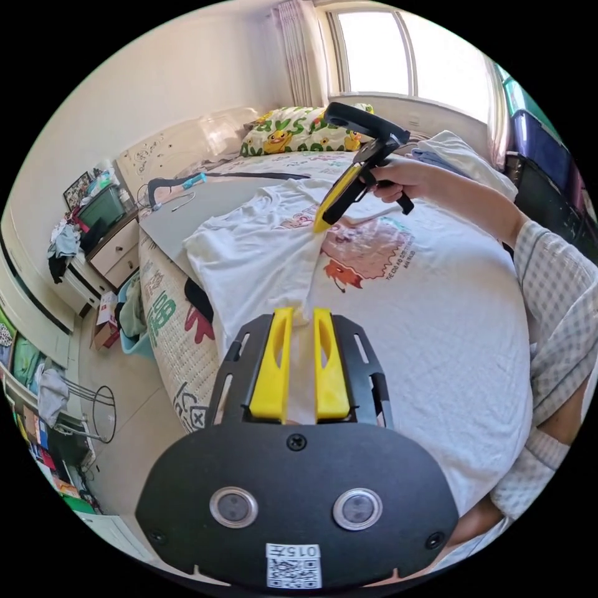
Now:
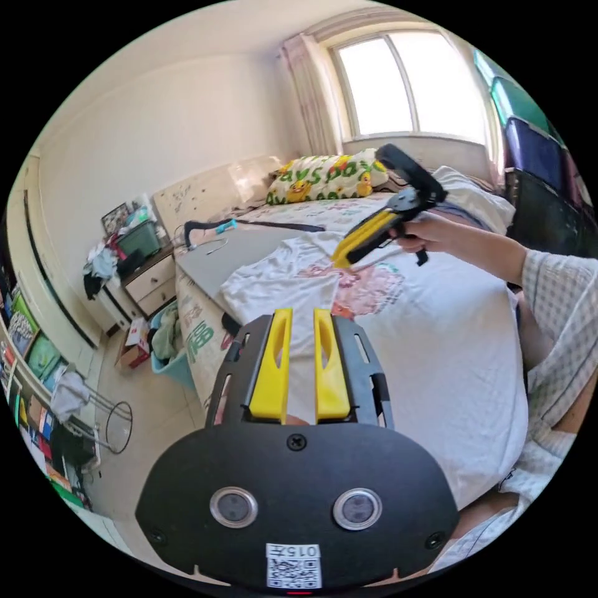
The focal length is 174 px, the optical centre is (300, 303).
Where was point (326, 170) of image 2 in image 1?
[310, 121]
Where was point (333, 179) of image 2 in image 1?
[318, 130]
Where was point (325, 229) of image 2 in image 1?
[311, 177]
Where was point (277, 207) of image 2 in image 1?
[253, 159]
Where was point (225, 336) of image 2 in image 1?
[189, 311]
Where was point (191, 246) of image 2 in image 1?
[156, 206]
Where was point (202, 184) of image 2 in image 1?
[169, 139]
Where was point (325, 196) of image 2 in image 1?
[308, 147]
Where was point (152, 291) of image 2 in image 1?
[119, 261]
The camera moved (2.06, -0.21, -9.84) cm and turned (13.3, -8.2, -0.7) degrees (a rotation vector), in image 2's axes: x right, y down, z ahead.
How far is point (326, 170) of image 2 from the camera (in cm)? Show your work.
Match in image 1: (310, 121)
Lens distortion: too large to triangulate
Depth ≈ 143.3 cm
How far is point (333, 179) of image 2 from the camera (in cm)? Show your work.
Match in image 1: (318, 130)
Lens distortion: too large to triangulate
Depth ≈ 138.8 cm
